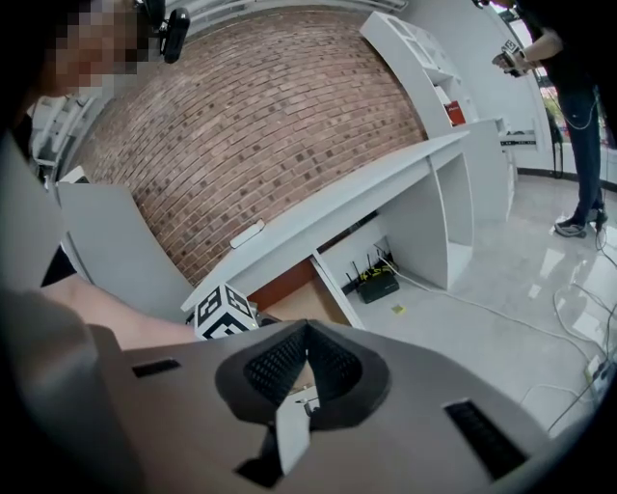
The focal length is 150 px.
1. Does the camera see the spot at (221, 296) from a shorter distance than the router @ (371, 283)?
Yes
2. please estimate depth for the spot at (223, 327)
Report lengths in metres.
0.158 m
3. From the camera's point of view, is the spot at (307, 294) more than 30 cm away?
Yes
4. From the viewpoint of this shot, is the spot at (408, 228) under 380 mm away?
No
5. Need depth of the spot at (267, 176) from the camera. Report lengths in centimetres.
75.7 cm
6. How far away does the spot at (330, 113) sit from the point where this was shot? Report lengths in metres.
0.727 m
